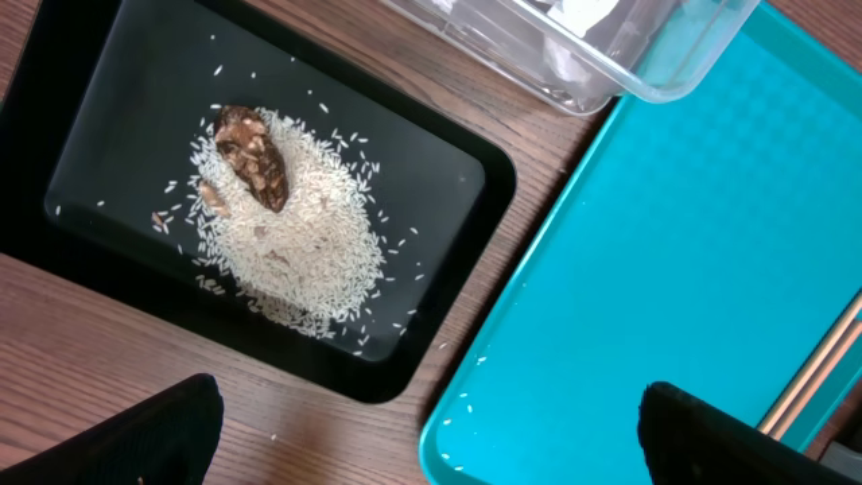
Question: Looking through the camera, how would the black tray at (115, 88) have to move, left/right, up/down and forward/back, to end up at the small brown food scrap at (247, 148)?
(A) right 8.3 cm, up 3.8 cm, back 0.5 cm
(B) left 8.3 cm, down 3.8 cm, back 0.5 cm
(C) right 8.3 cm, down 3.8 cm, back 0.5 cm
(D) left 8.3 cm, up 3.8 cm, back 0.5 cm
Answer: C

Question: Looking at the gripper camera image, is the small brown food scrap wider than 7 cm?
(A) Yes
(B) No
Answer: B

